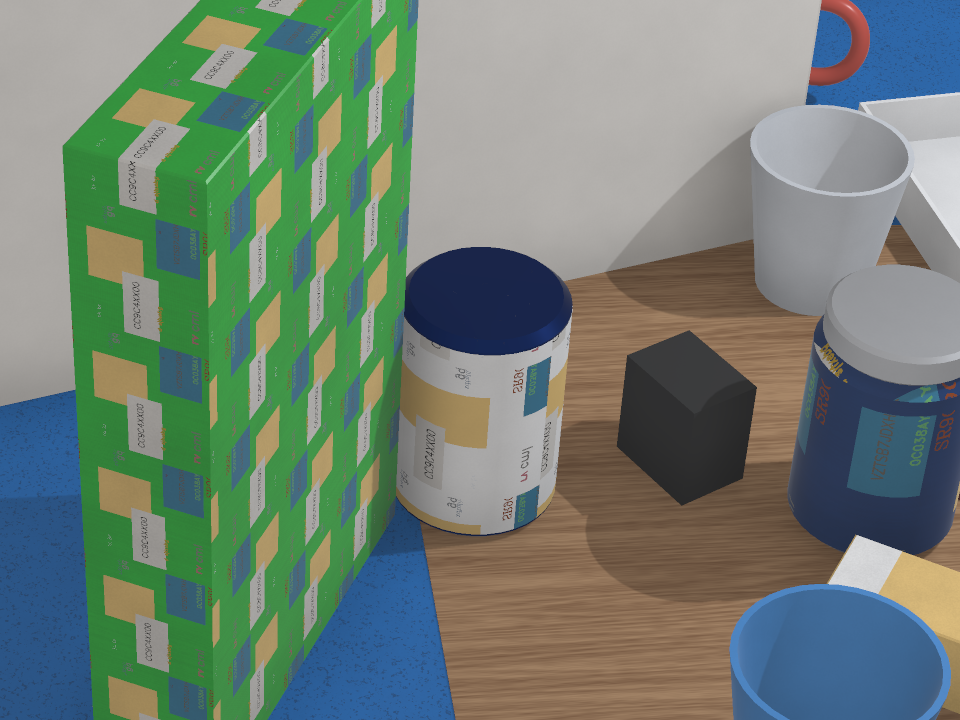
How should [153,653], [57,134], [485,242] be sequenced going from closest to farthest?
[153,653], [57,134], [485,242]

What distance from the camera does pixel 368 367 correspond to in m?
1.050

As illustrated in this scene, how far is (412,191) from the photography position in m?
1.216

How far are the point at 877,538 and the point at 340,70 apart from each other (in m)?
0.353

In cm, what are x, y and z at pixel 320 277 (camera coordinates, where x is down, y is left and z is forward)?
(-3.1, 5.9, 96.1)

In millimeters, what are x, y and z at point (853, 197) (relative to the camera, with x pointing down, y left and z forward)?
(-77, -177, 1222)

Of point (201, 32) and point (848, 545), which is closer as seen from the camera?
point (201, 32)

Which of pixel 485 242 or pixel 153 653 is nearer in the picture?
pixel 153 653

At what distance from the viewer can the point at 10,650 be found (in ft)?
3.510

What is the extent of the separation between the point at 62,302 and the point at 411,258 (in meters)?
0.173

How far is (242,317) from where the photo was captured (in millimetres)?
892

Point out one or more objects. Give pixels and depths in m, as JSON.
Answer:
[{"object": "cup", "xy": [819, 222], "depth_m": 1.235}, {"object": "block", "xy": [685, 417], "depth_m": 1.137}]

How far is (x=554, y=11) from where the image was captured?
1187 mm

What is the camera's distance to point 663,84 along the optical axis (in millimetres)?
1241

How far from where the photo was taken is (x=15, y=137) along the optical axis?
1.107 metres

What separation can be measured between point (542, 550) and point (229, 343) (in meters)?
0.287

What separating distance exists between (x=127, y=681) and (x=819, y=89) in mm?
628

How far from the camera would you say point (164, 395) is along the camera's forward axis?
88.9 cm
